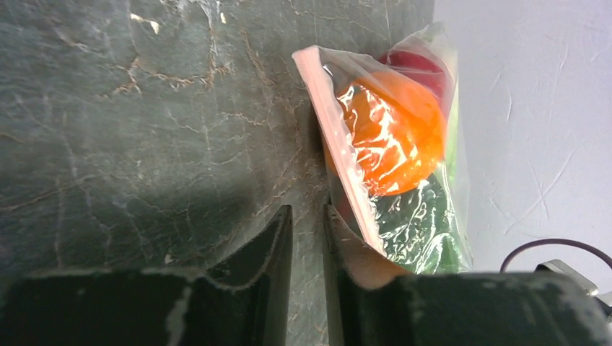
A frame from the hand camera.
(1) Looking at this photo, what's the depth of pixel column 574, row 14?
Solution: 57.4cm
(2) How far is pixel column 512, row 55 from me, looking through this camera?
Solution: 61.9cm
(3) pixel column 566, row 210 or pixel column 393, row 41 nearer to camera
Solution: Pixel column 393, row 41
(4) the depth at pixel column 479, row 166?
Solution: 65.9cm
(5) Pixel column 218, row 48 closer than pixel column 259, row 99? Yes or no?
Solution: Yes
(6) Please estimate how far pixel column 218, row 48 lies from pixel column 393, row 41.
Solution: 29.7cm
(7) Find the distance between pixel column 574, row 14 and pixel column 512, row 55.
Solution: 11.2cm
